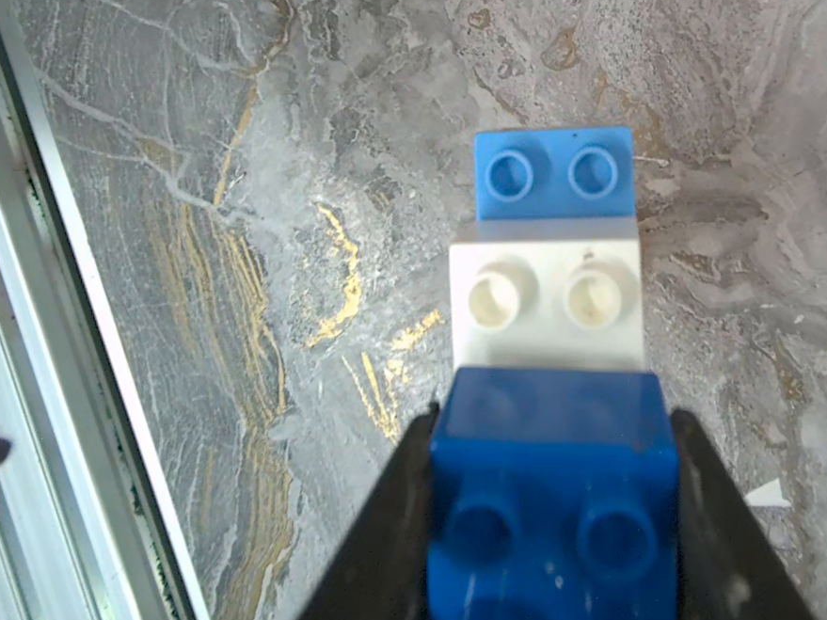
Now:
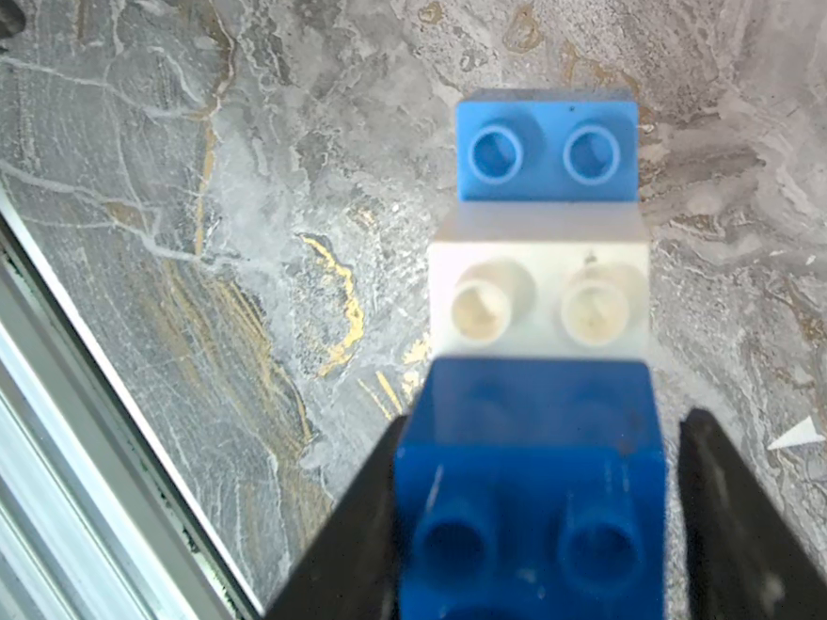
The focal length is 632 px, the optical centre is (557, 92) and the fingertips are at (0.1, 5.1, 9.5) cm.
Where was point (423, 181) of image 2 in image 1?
[443, 173]
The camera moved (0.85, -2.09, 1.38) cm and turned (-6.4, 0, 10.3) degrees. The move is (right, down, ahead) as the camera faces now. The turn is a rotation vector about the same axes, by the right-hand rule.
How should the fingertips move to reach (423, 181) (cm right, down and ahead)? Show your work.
Same point in image 1: (443, 173)
Lens distortion: small
With the camera's turn undone = (443, 173) rotated by (6.4, 0, -10.3) degrees = (454, 121)
Disparity in y = 121 − 181 = -60 px
Pixels from centre = 121 − 92 = 29 px
Depth = (focal length × move down − pixels from centre × move ahead) ÷ disparity = (632 × (-2.09) − 29 × 1.38) ÷ (-60) = (-1320.88 − 40.02) ÷ (-60) = -1360.9 ÷ (-60) = 22.7 cm
Right of the camera ≈ -4.8 cm
Down from the camera ≈ 3.0 cm
Offset = (right, down, depth) − fingertips = (-4.8, 3.0, 22.7) − (0.1, 5.1, 9.5) = (-4.9, -2.1, 13.2) cm
Between the fingers? no
